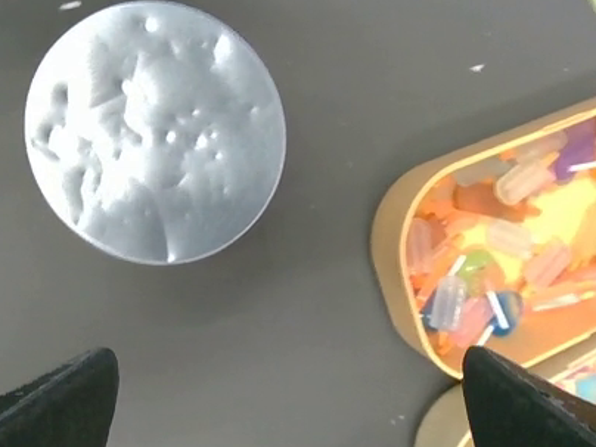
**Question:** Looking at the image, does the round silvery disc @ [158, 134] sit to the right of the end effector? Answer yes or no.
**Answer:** no

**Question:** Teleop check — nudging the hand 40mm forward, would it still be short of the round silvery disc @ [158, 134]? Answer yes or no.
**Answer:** yes

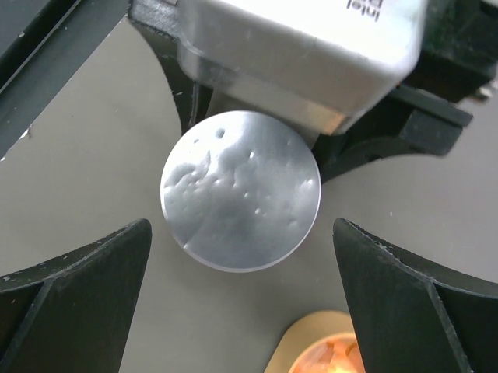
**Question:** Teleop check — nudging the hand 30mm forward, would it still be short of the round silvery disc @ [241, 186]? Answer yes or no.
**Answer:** no

